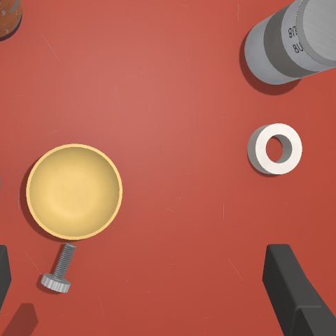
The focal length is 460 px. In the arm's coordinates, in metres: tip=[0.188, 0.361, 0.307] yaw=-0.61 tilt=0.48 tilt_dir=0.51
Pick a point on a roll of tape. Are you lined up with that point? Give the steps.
Roll of tape: at (288, 148)
Spot straight below the gripper: (71, 200)
Gap right in the image ≈ 0.242 m
Gap up in the image ≈ 0.053 m
Image right, in the arm's axes = (cos(yaw), sin(yaw)) = (cos(-0.61), sin(-0.61)) = (0.820, -0.573)
Image up, in the arm's axes = (-sin(yaw), cos(yaw)) = (0.573, 0.820)
Move = gap right * image right + gap up * image up = 0.242 * (0.820, -0.573) + 0.053 * (0.573, 0.820) = (0.229, -0.095) m
Goal = tip + move = (0.188, 0.361) + (0.229, -0.095) = (0.417, 0.266) m
Distance to move = sqrt(0.229^2 + (-0.095)^2) = 0.248 m
Lined up (within 0.02 m)? 0.248 >= 0.02, so no
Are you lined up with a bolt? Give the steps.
Bolt: at (60, 272)
Spot straight below the gripper: (71, 200)
Gap right in the image ≈ -0.012 m
Gap up in the image ≈ -0.070 m
Image right, in the arm's axes = (cos(yaw), sin(yaw)) = (cos(-0.61), sin(-0.61)) = (0.820, -0.573)
Image up, in the arm's axes = (-sin(yaw), cos(yaw)) = (0.573, 0.820)
Move = gap right * image right + gap up * image up = -0.012 * (0.820, -0.573) + (-0.070) * (0.573, 0.820) = (-0.050, -0.051) m
Goal = tip + move = (0.188, 0.361) + (-0.050, -0.051) = (0.138, 0.310) m
Distance to move = sqrt((-0.050)^2 + (-0.051)^2) = 0.071 m
Lined up (within 0.02 m)? 0.071 >= 0.02, so no
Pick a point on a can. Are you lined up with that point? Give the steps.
Can: at (306, 39)
Spot straight below the gripper: (71, 200)
Gap right in the image ≈ 0.200 m
Gap up in the image ≈ 0.147 m
Image right, in the arm's axes = (cos(yaw), sin(yaw)) = (cos(-0.61), sin(-0.61)) = (0.820, -0.573)
Image up, in the arm's axes = (-sin(yaw), cos(yaw)) = (0.573, 0.820)
Move = gap right * image right + gap up * image up = 0.200 * (0.820, -0.573) + 0.147 * (0.573, 0.820) = (0.248, 0.006) m
Goal = tip + move = (0.188, 0.361) + (0.248, 0.006) = (0.436, 0.367) m
Distance to move = sqrt(0.248^2 + 0.006^2) = 0.248 m
Lined up (within 0.02 m)? 0.248 >= 0.02, so no
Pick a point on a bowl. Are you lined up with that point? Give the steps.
Bowl: at (74, 191)
Spot straight below the gripper: (71, 200)
Gap right in the image ≈ 0.003 m
Gap up in the image ≈ 0.008 m
Image right, in the arm's axes = (cos(yaw), sin(yaw)) = (cos(-0.61), sin(-0.61)) = (0.820, -0.573)
Image up, in the arm's axes = (-sin(yaw), cos(yaw)) = (0.573, 0.820)
Move = gap right * image right + gap up * image up = 0.003 * (0.820, -0.573) + 0.008 * (0.573, 0.820) = (0.007, 0.005) m
Goal = tip + move = (0.188, 0.361) + (0.007, 0.005) = (0.195, 0.366) m
Distance to move = sqrt(0.007^2 + 0.005^2) = 0.009 m
Lined up (within 0.02 m)? 0.009 < 0.02, so yes
